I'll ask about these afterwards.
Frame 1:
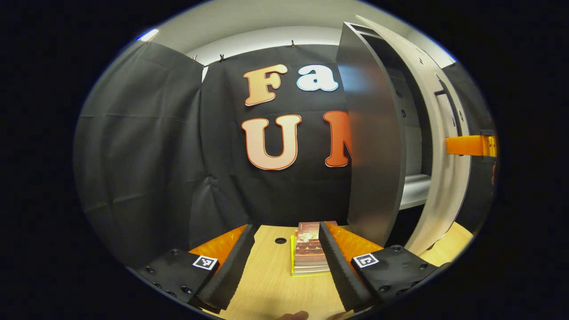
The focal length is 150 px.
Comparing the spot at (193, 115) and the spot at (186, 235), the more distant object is the spot at (193, 115).
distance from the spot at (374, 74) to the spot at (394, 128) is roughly 0.17 m
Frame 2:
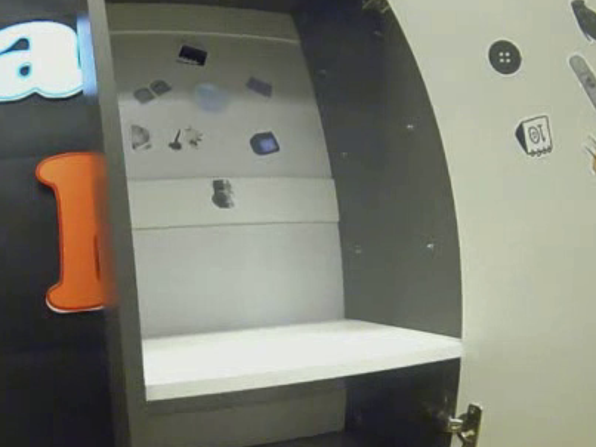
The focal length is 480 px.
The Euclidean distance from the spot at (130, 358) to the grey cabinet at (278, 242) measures 0.44 m.
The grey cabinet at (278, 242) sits 0.74 m from the camera.
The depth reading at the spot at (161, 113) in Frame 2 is 0.71 m.
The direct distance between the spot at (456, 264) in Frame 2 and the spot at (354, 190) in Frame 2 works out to 0.25 m.
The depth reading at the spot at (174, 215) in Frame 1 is 0.53 m.
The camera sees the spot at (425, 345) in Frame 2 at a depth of 0.48 m.
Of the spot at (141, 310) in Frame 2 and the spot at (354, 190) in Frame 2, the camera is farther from the spot at (354, 190) in Frame 2.
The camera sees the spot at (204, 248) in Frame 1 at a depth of 0.08 m.
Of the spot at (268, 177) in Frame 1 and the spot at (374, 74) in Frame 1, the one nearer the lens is the spot at (374, 74) in Frame 1.
